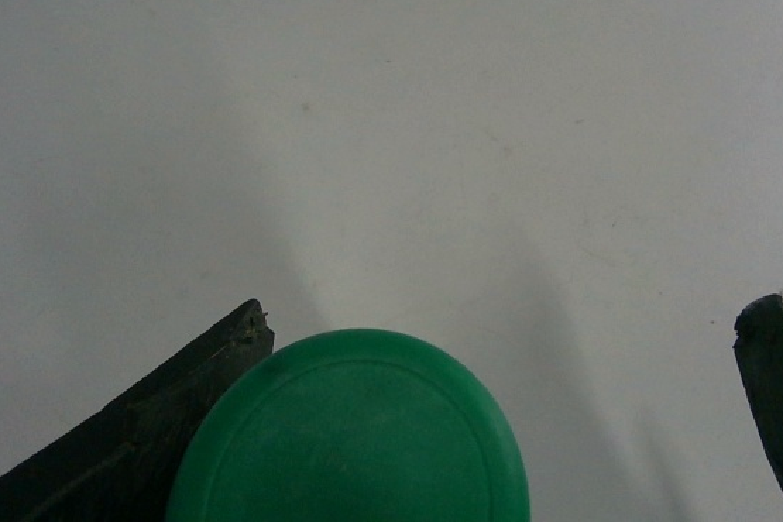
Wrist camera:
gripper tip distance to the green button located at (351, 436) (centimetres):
4
